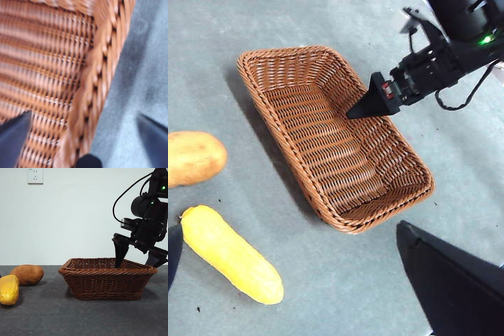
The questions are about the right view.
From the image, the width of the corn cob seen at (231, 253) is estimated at 4.0 centimetres.
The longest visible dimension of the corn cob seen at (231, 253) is 13.7 centimetres.
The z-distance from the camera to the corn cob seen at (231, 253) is 32.2 centimetres.
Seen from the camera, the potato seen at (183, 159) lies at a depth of 34.6 centimetres.
